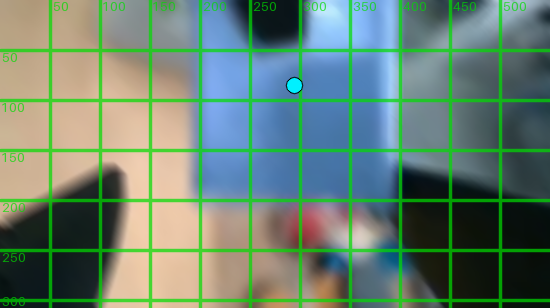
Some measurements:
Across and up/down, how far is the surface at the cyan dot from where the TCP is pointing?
Right: 0.7 centimetres, then up: 2.6 centimetres
